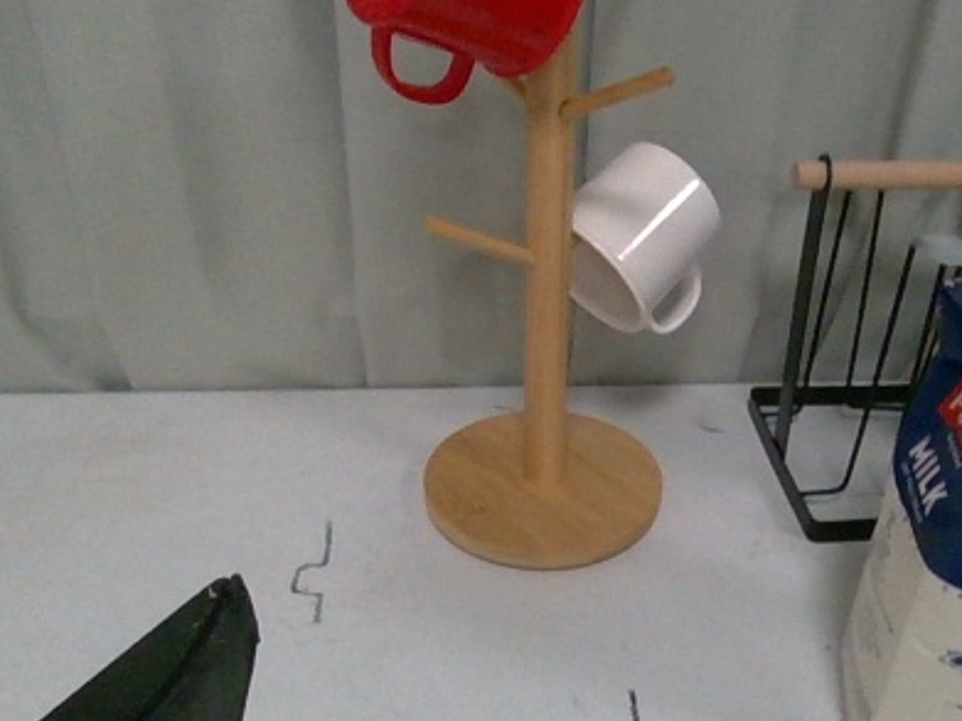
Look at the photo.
Compute the real length of the cup seen at (645, 217).
A. 9.1 cm B. 6.2 cm C. 4.2 cm D. 13.4 cm
Answer: A
What's the range from the camera to the cup seen at (645, 217)?
A. 45.6 cm B. 21.9 cm C. 94.9 cm D. 197.8 cm
Answer: A
